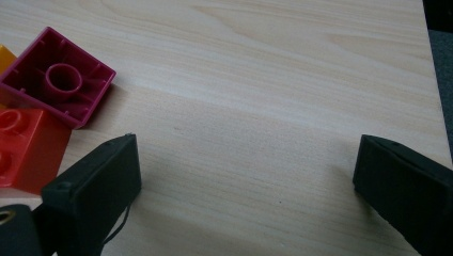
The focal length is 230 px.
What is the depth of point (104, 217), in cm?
6.5
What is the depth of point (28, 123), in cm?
8.9
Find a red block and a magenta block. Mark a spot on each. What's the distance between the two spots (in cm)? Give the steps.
Red block: pixel (35, 136), depth: about 8.8 cm
Magenta block: pixel (56, 80), depth: about 10.3 cm
Difference in the image plane: about 2.5 cm
Depth difference = 10.3 - 8.8 = 1.5 cm
Total distance = sqrt(difference in the image plane^2 + depth difference^2) = sqrt(2.5^2 + 1.5^2) = 2.9 cm
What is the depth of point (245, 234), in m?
0.090
